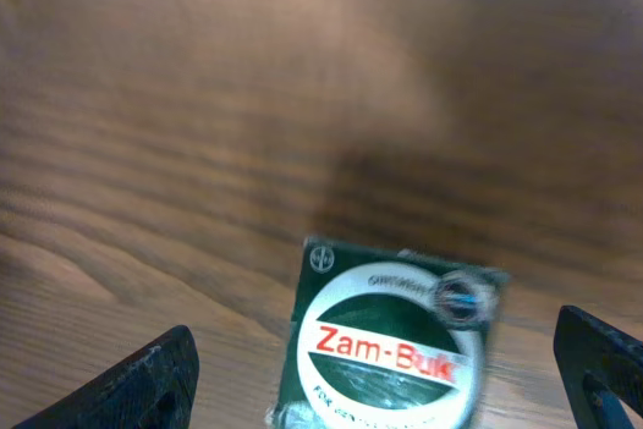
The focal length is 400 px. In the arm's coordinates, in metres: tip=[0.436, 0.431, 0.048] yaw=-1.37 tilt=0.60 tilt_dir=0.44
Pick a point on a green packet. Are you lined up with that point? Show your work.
Green packet: at (394, 313)
Spot straight below the gripper: (377, 335)
Error right in the picture ≈ 0.006 m
Error up in the picture ≈ 0.007 m
Picture right, in the arm's axes = (cos(yaw), sin(yaw)) = (cos(-1.37), sin(-1.37)) = (0.199, -0.980)
Picture up, in the arm's axes = (-sin(yaw), cos(yaw)) = (0.980, 0.199)
Move = error right × picture right + error up × picture up = 0.006 × (0.199, -0.980) + 0.007 × (0.980, 0.199) = (0.008, -0.004) m
Target = tip + move = (0.436, 0.431) + (0.008, -0.004) = (0.444, 0.427) m
Length of the move = √(0.008² + (-0.004)²) = 0.009 m
Lined up (within 0.02 m)? 0.009 < 0.02, so yes
